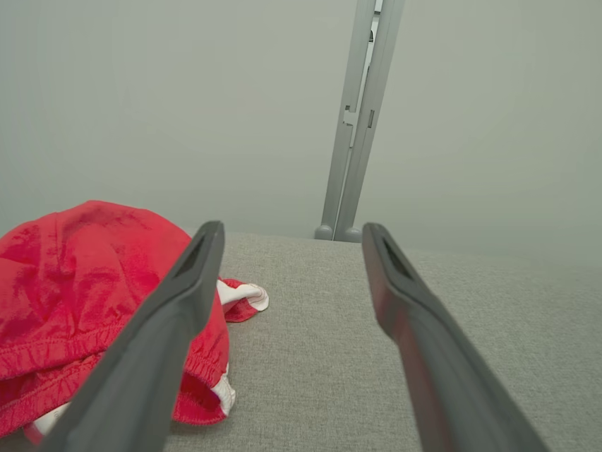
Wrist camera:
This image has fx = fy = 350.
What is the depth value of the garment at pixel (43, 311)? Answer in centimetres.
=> 19.8
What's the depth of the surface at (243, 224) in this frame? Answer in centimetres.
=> 76.6
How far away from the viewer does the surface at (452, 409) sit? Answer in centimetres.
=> 6.0
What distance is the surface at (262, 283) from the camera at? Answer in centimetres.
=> 35.1
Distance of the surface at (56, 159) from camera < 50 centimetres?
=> No.
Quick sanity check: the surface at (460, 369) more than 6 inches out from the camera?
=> No.
